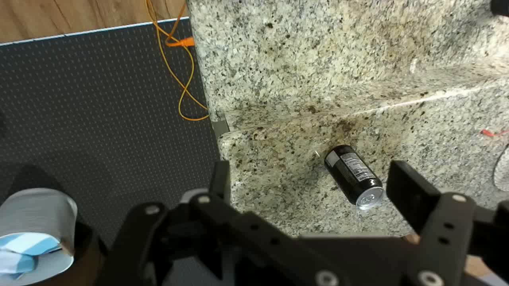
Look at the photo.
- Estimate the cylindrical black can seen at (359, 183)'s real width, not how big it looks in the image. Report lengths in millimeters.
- Around 62 millimeters.
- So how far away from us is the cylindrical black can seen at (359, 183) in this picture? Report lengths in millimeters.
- Around 495 millimeters.
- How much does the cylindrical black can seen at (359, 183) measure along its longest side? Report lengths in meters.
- Around 0.125 meters.
